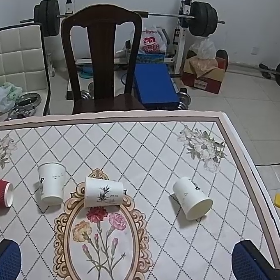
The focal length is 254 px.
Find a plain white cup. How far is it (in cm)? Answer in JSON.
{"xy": [191, 199], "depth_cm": 55.0}
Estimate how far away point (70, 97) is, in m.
2.035
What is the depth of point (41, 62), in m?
1.309
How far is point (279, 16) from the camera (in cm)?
206.7
